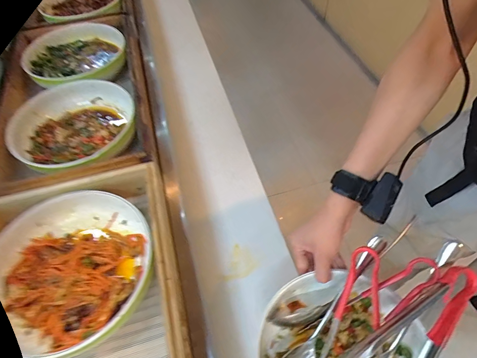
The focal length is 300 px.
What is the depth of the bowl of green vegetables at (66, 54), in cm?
77.6
